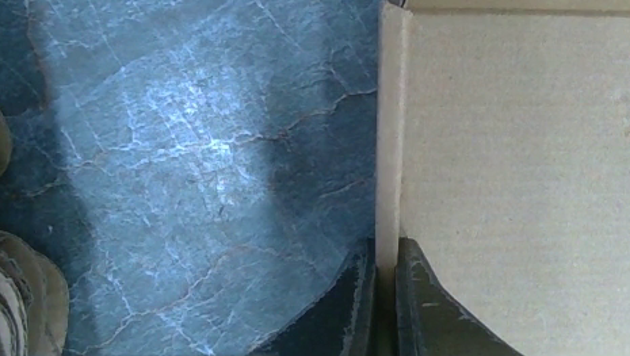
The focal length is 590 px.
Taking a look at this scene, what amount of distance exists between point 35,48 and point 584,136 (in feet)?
0.433

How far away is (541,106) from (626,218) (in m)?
0.040

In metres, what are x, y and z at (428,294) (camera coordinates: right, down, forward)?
(0.021, 0.021, 0.104)

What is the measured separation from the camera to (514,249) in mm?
149

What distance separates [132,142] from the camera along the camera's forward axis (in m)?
0.146

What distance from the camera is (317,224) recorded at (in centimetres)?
15.1

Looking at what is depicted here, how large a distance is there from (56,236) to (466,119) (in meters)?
0.104

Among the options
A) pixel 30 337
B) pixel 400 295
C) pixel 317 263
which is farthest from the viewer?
pixel 317 263

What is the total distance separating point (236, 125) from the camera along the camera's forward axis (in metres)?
0.145

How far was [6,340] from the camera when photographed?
0.124 meters

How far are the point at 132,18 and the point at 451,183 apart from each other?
8.5 cm

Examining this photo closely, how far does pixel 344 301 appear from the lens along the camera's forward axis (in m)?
0.103

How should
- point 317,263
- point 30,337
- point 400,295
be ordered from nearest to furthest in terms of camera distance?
point 400,295 < point 30,337 < point 317,263

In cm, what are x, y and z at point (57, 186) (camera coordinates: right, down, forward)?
(-6.0, 0.2, 14.8)

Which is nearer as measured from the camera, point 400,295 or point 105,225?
point 400,295

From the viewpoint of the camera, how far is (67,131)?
5.72 inches

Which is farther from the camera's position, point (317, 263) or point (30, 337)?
point (317, 263)

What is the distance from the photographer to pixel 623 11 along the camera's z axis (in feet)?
0.443

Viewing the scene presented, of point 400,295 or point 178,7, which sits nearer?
point 400,295

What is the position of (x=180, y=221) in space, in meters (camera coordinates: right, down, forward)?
(-0.032, 0.011, 0.151)

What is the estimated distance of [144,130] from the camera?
0.145m

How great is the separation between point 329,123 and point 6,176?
7.7cm
